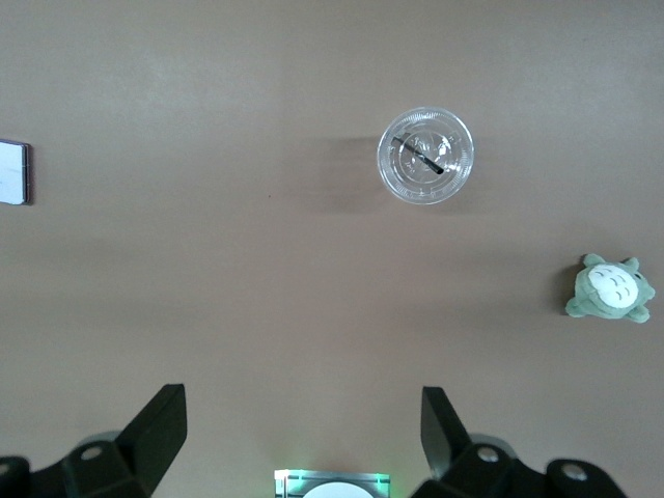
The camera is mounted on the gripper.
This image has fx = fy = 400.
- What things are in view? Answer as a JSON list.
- ["clear round glass or dish with a thin dark object", "grey-green plush toy with a white belly", "phone-like object, partly in view", "two black gripper fingers", "device with a white round part and green glow, partly in view"]
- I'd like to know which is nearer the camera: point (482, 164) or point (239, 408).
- point (482, 164)
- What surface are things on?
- They are on a plain, smooth, grey-beige surface.
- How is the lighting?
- The lighting is soft and somewhat dim, with faint shadows on the surface.
